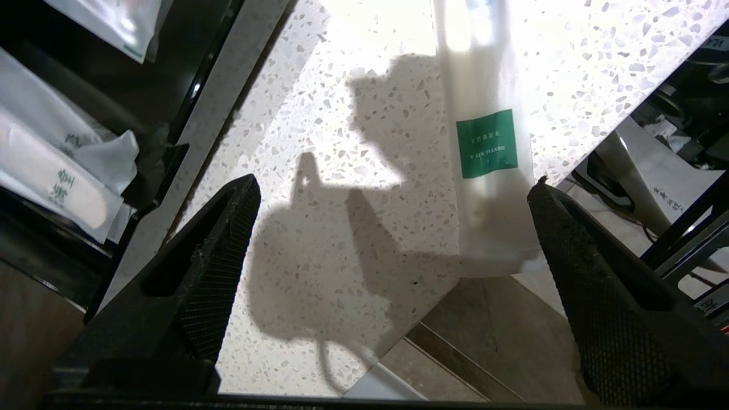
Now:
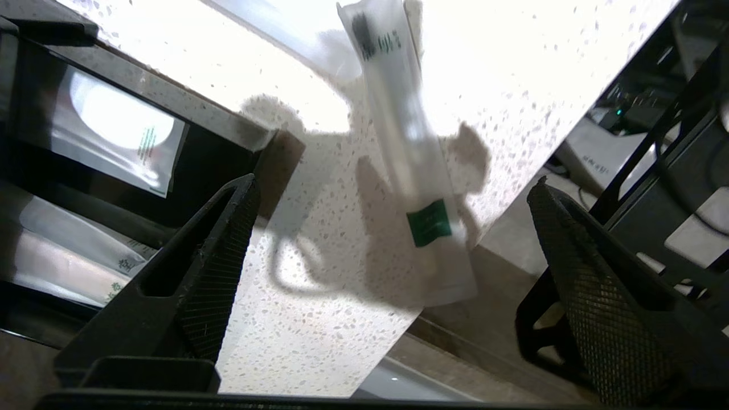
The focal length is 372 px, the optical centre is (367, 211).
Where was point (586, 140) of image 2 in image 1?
[660, 169]
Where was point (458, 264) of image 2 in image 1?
[520, 215]
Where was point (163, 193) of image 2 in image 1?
[139, 56]
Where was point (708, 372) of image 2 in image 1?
on the gripper
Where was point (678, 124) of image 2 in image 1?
out of view
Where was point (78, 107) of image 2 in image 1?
out of view
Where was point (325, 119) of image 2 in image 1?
out of view
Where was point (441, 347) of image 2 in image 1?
[463, 377]
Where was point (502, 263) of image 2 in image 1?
[539, 305]
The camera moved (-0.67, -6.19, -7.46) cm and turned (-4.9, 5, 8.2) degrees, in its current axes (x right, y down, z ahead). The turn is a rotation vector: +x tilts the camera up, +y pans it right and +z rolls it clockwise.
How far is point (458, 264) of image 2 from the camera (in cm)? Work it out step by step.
In image 1: (520, 215)
Lens distortion: small
With the camera's turn undone = (520, 215) rotated by (4.9, -5, -8.2) degrees = (481, 165)
Parallax in y = 165 - 264 = -99 px
Pixels from centre = 165 - 211 = -46 px
Depth = (focal length · move down - pixels from centre · move ahead) / parallax = (372 · (-6.19) - (-46) · (-7.46)) / (-99) = (-2302.68 - 343.16) / (-99) = -2645.84 / (-99) = 26.7 cm
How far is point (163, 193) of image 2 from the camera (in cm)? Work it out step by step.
In image 1: (139, 56)
Lens distortion: small
With the camera's turn undone = (139, 56) rotated by (4.9, -5, -8.2) degrees = (57, 47)
Parallax in y = 47 - 193 = -146 px
Pixels from centre = 47 - 211 = -164 px
Depth = (focal length · move down - pixels from centre · move ahead) / parallax = (372 · (-6.19) - (-164) · (-7.46)) / (-146) = (-2302.68 - 1223.44) / (-146) = -3526.12 / (-146) = 24.2 cm
